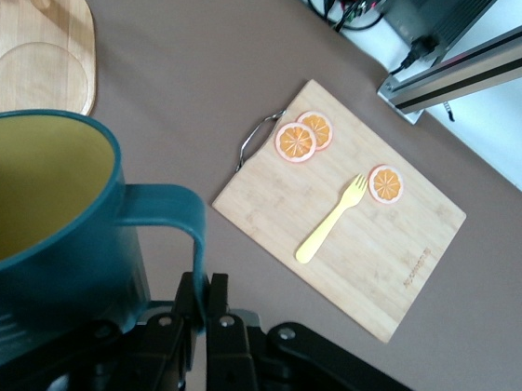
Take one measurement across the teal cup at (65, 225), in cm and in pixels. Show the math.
Real size ≈ 8.0 cm
Edge pixels: (65, 113), (65, 331)
Apparent size = 331 - 113 = 218 px
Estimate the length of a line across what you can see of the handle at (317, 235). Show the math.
Real size ≈ 10.1 cm
Edge pixels: (299, 260), (341, 204)
Apparent size = √((341 - 299)² + (260 - 204)²) = 70 px
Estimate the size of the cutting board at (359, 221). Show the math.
Real size ≈ 32.4 cm
Edge pixels: (263, 144), (428, 276)
Apparent size = √((428 - 263)² + (276 - 144)²) = 211 px
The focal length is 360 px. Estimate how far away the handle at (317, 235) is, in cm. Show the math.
Distance from the camera = focal length · real size / apparent size = 360 · 10.1 / 70 = 51.9 cm
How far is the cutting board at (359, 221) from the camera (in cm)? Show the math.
Distance from the camera = focal length · real size / apparent size = 360 · 32.4 / 211 = 55.3 cm
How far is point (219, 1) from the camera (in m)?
0.530
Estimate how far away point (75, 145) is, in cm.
14.4
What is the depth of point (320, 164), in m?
0.523
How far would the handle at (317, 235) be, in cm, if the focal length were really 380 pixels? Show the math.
Distance from the camera = focal length · real size / apparent size = 380 · 10.1 / 70 = 54.8 cm
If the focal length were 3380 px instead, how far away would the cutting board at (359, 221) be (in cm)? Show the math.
Distance from the camera = focal length · real size / apparent size = 3380 · 32.4 / 211 = 519.0 cm
